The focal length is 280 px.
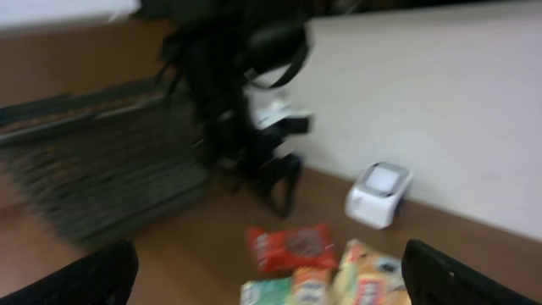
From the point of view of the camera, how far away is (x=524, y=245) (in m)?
0.487

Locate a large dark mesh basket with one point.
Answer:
(101, 169)

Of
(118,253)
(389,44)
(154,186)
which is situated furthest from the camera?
(154,186)

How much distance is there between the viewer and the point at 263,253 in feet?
1.560

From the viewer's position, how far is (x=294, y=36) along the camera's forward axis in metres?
0.254

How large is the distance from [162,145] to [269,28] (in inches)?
16.72

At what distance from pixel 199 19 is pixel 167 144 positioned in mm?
423

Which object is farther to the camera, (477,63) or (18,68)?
(18,68)

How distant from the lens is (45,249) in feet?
1.922

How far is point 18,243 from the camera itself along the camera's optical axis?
0.611m

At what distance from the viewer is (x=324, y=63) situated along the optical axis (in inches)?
26.29

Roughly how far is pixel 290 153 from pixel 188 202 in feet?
1.575

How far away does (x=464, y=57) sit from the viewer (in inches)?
18.69

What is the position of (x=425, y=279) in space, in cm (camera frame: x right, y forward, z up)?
(4.7, 8.1, -3.8)

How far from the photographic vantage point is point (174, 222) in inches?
24.83

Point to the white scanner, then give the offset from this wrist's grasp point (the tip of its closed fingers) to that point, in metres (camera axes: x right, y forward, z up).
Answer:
[378,194], offset (0.223, 0.457, -0.051)

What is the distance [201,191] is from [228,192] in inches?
2.74

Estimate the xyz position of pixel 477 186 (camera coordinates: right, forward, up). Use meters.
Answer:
(0.413, 0.539, -0.070)

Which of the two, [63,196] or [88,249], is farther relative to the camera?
[88,249]
